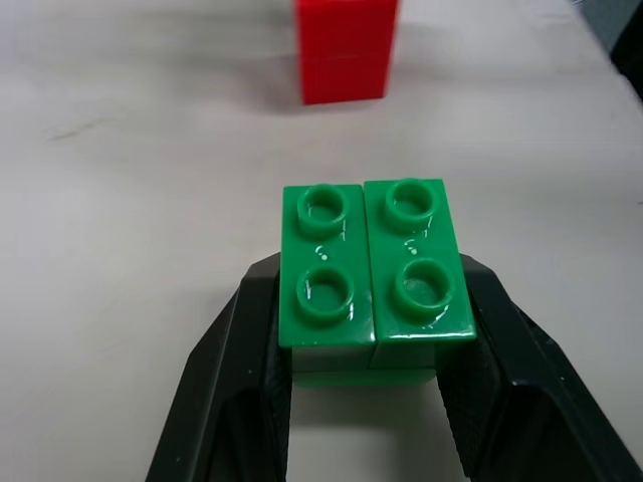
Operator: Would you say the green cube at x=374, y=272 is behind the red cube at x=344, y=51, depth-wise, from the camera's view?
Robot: No
